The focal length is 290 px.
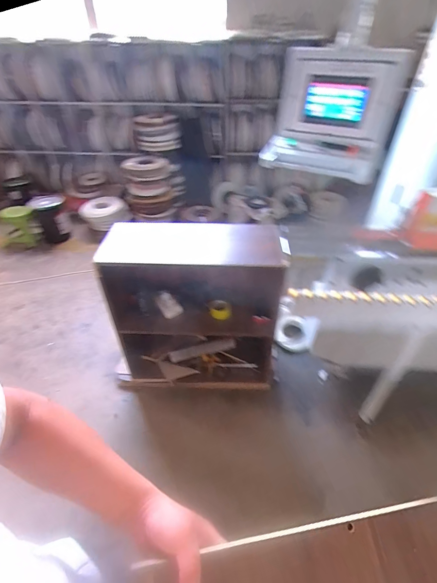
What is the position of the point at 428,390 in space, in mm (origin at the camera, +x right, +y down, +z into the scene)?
(1155, 545, 1606)

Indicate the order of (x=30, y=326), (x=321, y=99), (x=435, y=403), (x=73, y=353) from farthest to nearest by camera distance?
(x=30, y=326) → (x=73, y=353) → (x=435, y=403) → (x=321, y=99)

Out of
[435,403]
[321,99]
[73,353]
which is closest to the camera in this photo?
[321,99]

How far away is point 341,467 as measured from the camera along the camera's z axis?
145.9cm

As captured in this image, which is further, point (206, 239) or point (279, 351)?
point (279, 351)

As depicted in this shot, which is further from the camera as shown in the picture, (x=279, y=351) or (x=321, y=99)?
(x=279, y=351)

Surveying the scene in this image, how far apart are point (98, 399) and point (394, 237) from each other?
1763mm

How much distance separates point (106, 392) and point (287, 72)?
76.93 inches

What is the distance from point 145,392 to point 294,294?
3.702 feet

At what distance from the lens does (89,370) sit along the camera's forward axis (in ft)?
5.949

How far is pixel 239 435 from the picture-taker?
5.252 feet

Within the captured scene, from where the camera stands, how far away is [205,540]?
396mm

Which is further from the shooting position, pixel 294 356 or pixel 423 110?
pixel 294 356

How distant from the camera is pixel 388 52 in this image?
1167 mm

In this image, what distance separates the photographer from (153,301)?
152.6 centimetres

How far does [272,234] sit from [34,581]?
4.538 feet

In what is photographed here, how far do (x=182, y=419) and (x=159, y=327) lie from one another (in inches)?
22.45

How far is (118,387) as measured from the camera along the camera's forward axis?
1.739m

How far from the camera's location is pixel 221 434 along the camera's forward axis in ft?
5.294

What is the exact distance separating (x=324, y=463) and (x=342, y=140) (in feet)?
5.231

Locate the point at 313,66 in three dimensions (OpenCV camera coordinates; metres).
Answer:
(0.415, -0.977, 1.274)

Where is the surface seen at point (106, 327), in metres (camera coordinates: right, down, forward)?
(-0.789, 0.254, 2.054)

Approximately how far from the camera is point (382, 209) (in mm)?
1710
